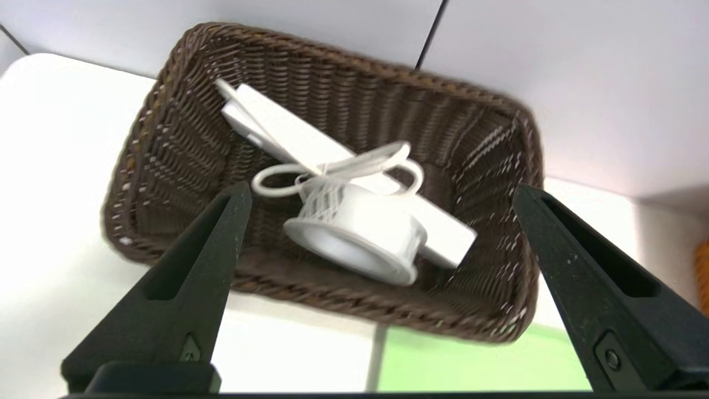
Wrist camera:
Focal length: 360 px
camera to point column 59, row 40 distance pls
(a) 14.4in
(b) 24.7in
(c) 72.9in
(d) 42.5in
a
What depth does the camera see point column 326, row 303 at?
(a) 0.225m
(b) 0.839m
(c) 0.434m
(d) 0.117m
a
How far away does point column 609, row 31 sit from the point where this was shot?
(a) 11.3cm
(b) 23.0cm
b
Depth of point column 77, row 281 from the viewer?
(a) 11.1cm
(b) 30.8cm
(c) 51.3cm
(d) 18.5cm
b
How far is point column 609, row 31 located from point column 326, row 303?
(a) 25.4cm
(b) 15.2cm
a
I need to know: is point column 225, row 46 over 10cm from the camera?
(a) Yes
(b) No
a
